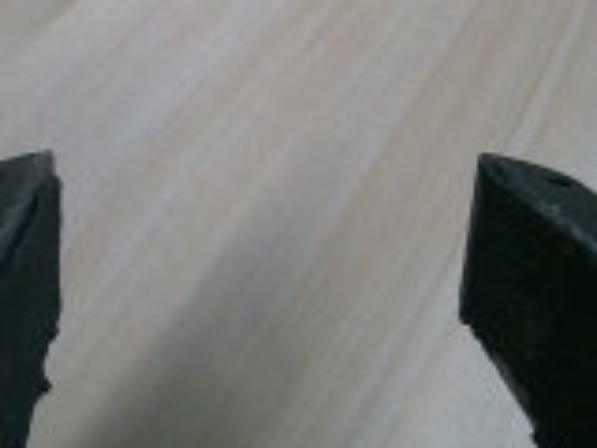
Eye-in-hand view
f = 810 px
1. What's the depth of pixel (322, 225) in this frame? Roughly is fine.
6 in or so.
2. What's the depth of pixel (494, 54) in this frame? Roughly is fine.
8 in or so.
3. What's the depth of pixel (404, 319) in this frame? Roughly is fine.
6 in or so.
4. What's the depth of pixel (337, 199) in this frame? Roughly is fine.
7 in or so.
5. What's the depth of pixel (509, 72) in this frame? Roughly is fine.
8 in or so.
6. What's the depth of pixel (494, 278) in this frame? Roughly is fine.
4 in or so.
